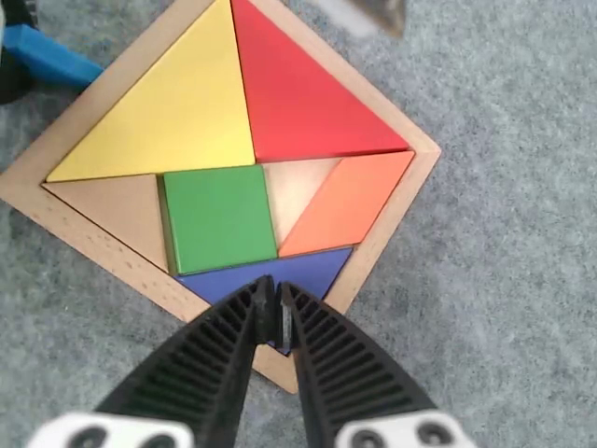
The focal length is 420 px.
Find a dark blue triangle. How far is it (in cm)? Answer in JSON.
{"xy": [308, 271], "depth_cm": 16.1}
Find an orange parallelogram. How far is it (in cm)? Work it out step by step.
Position in the image: (345, 200)
Endpoints: (320, 186), (373, 222)
Apparent size = sqrt((373 - 320)^2 + (222 - 186)^2) = 64 px
Actual size ≈ 2.7 cm
Distance = focal length * actual size / apparent size = 420 * 2.7 / 64 = 17.7 cm
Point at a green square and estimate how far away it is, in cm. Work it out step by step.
Position in the image: (219, 217)
Endpoints: (170, 225), (268, 209)
Apparent size = sqrt((268 - 170)^2 + (225 - 209)^2) = 99 px
Actual size ≈ 3.6 cm
Distance = focal length * actual size / apparent size = 420 * 3.6 / 99 = 15.3 cm
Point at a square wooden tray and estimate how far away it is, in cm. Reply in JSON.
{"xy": [94, 238], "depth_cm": 13.9}
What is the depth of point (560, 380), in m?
0.204
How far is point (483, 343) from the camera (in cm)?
19.2
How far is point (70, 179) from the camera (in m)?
0.138
